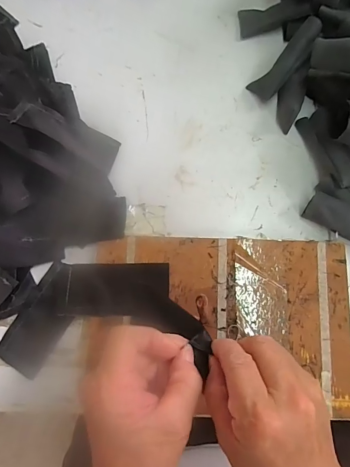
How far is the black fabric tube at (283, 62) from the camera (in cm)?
40.0
